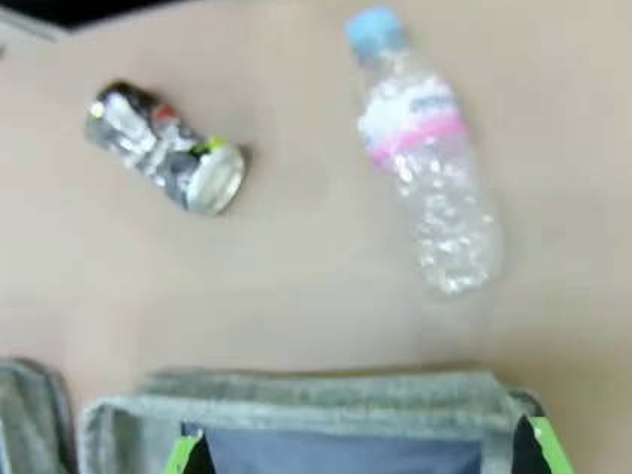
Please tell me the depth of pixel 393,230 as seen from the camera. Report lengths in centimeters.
33.4 centimeters
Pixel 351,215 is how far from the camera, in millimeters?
342 millimeters
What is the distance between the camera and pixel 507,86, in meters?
0.318 meters
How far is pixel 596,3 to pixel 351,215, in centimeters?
21.5 centimeters
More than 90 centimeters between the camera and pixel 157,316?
Nope
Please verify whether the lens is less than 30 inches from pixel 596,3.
Yep
